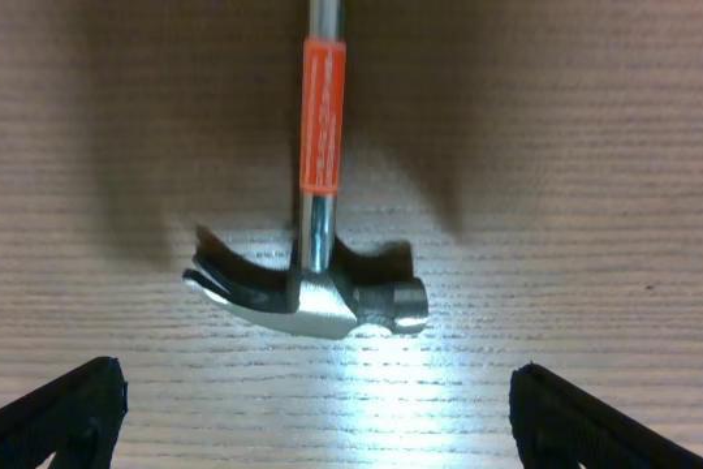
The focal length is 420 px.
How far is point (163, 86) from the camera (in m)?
0.108
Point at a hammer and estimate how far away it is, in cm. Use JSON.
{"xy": [314, 300], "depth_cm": 11.3}
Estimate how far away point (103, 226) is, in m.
0.120
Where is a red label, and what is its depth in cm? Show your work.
Location: (323, 86)
Edge pixels: (319, 193), (325, 41)
Size in pixels = √((325 - 319)² + (193 - 41)²) = 152 px
Real size ≈ 3.5 cm
Distance = focal length × real size / size in pixels = 420 × 3.5 / 152 = 9.7 cm
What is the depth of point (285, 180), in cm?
11.6
